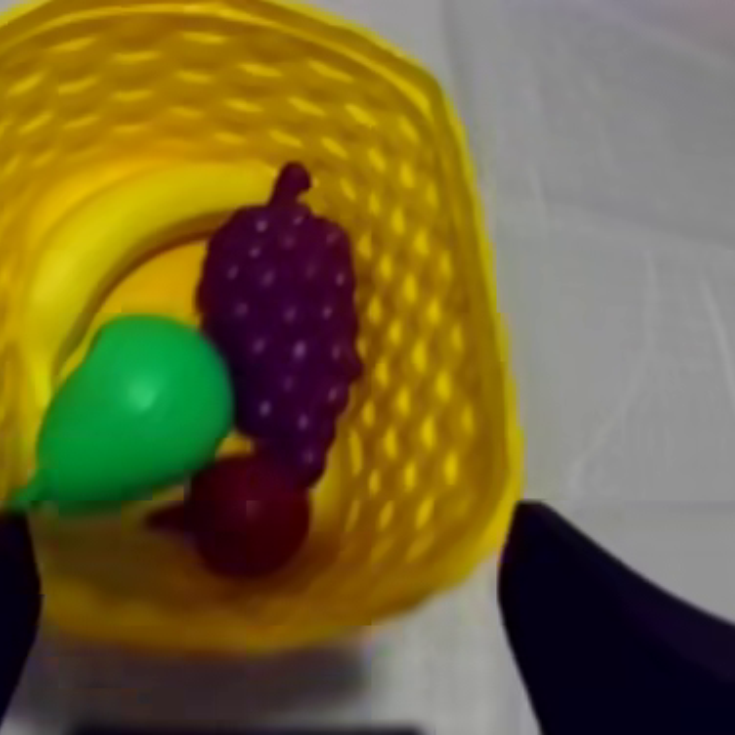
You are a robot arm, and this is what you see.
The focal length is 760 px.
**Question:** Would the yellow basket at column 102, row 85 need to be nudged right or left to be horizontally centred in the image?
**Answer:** Right

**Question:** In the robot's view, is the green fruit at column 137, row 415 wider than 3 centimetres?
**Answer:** Yes

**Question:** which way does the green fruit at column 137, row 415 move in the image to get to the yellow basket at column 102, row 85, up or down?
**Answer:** Up

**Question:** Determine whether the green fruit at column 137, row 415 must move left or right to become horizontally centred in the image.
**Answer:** Right

